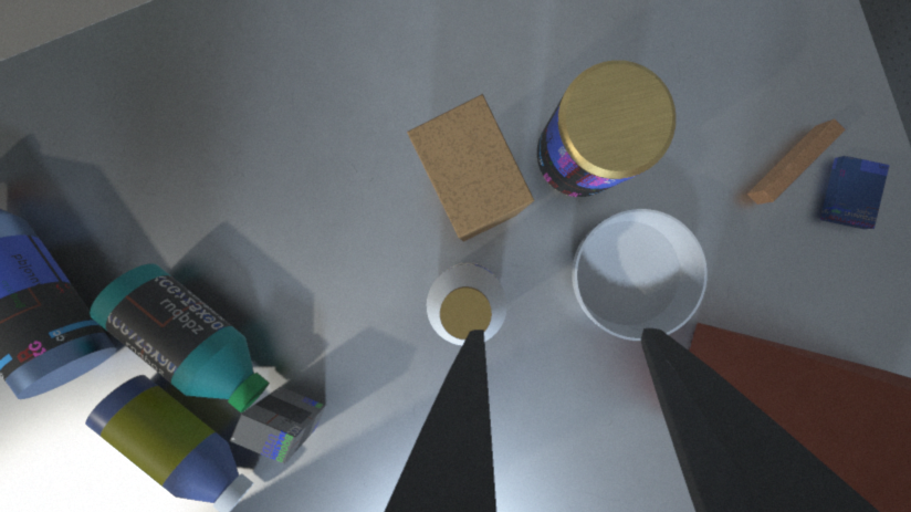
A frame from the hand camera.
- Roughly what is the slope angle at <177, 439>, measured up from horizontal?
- 47 degrees
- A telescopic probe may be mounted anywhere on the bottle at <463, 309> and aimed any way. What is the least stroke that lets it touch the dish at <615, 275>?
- 5.8 cm
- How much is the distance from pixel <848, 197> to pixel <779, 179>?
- 6.5 cm
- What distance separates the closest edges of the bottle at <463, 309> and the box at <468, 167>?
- 1.7 cm
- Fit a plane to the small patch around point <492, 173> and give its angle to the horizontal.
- 0 degrees
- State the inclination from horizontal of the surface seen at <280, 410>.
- 90 degrees
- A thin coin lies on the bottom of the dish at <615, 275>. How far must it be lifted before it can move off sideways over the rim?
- 3.1 cm
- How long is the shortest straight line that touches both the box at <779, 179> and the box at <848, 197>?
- 1.8 cm
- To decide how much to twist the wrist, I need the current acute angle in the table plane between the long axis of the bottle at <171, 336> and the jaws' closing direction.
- 40 degrees
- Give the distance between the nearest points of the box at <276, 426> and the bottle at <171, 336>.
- 0.6 cm
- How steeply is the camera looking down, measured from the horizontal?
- 88 degrees
